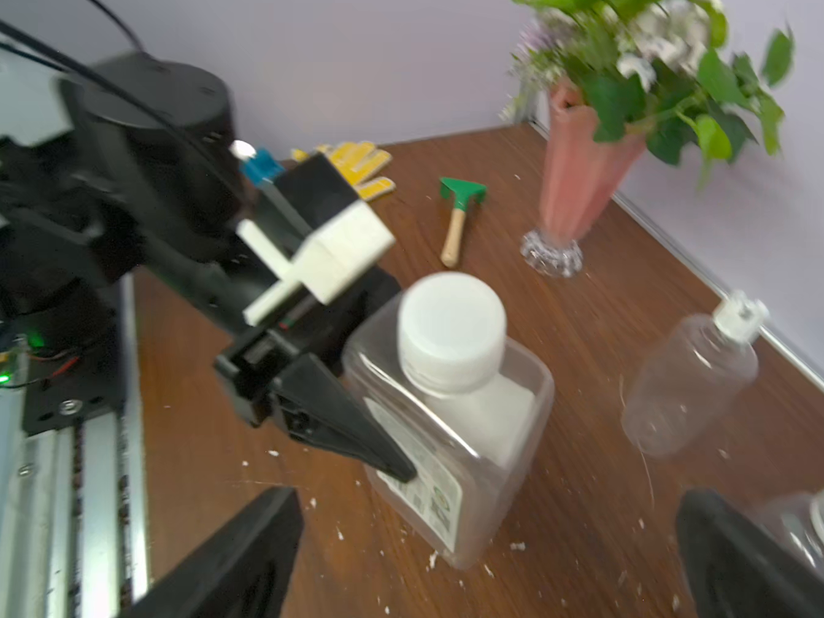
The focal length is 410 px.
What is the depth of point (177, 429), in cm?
38.2
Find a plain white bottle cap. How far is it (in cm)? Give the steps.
Location: (452, 317)
Opposite edges: (398, 334), (505, 334)
Span in the image = 505 - 398 = 107 px
Physical span ≈ 3.7 cm
Depth = focal length * physical span / span in the image = 410 * 3.7 / 107 = 14.2 cm
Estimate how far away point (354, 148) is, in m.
0.729
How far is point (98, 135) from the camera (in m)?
0.189
